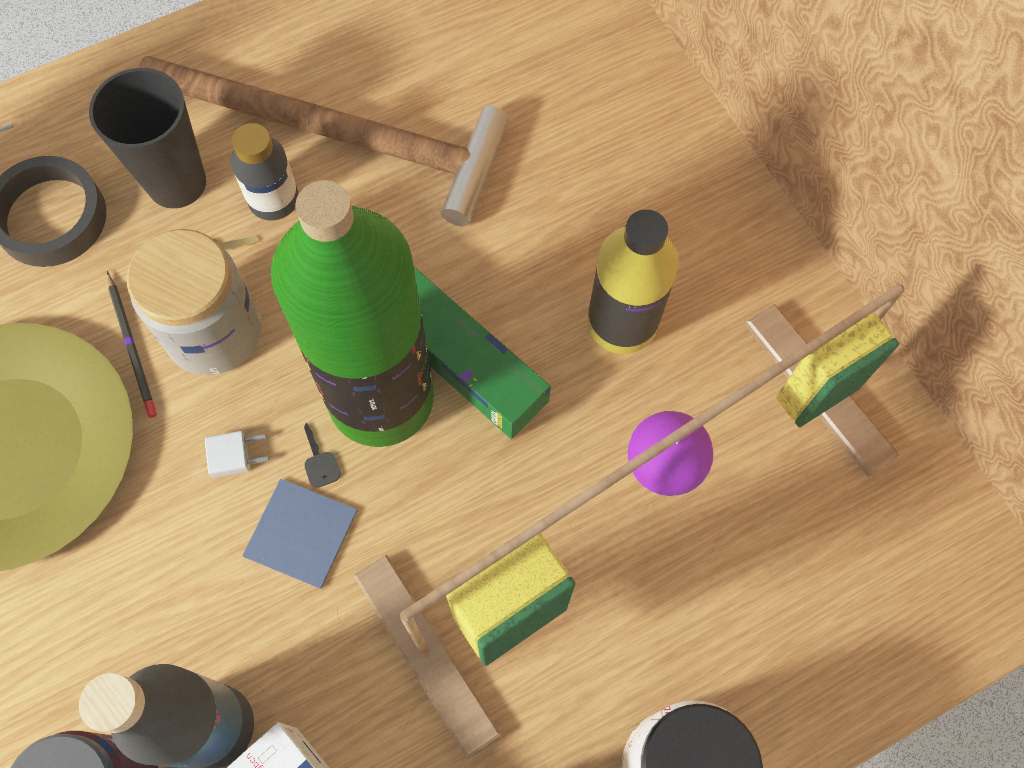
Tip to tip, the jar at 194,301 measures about 0.124 meters.
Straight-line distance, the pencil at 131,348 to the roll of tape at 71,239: 0.109 meters.
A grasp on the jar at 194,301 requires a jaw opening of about 0.077 meters.
